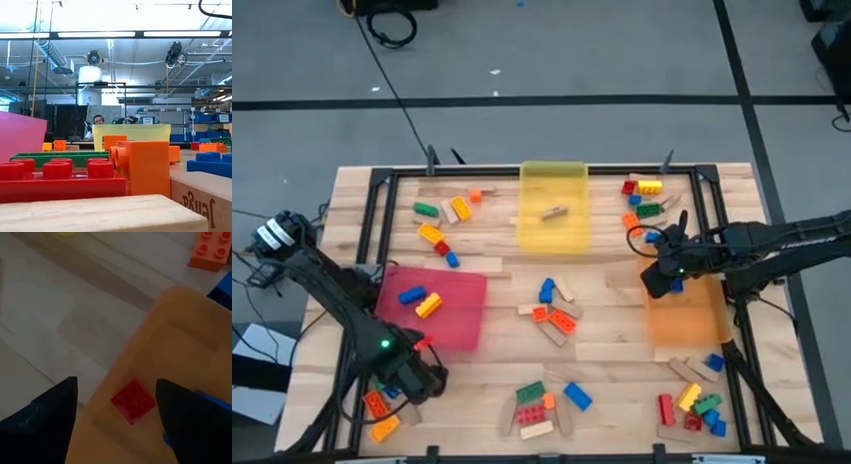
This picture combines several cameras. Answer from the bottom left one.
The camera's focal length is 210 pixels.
the orange tray near (213, 348) left or right of hand - right
the small red brick near (133, 401) alignment move from the tool axis - right 21 millimeters, then down 62 millimeters
the small red brick near (133, 401) offset from fingertips along pointing direction - 77 millimeters
the orange tray near (213, 348) distance along gripper axis - 102 millimeters
